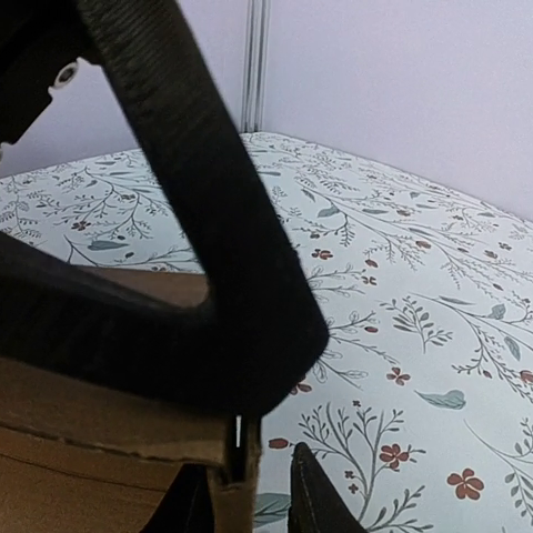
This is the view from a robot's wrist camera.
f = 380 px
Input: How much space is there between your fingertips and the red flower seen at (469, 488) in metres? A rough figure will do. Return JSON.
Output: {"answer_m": 0.11}
